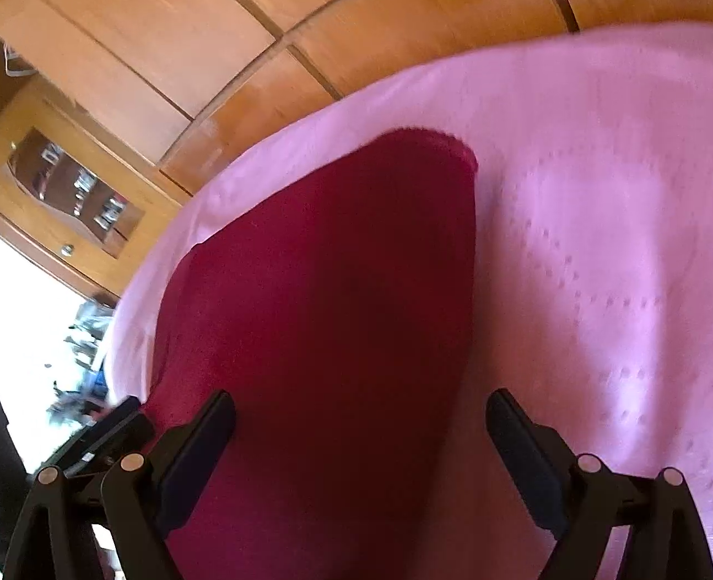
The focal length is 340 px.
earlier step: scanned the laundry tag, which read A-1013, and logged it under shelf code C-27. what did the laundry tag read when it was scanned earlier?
the laundry tag read A-1013.
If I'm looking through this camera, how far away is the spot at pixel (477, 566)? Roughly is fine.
approx. 8 cm
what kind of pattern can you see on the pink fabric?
it has lines of small dot-like marks on it.
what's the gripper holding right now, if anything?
nothing
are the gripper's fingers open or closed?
the gripper is open, with its fingers spread apart.
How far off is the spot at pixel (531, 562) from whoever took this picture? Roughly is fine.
approx. 7 cm
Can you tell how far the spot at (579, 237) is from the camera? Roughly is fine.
approx. 12 cm
